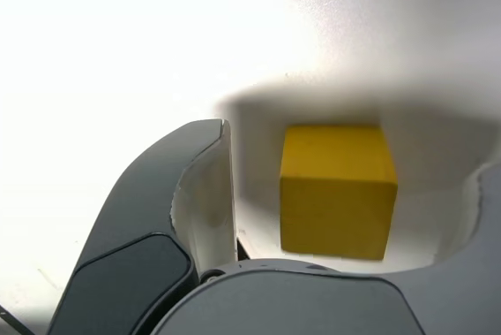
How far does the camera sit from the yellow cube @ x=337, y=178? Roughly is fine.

12 cm

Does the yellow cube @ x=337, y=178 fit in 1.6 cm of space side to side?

No

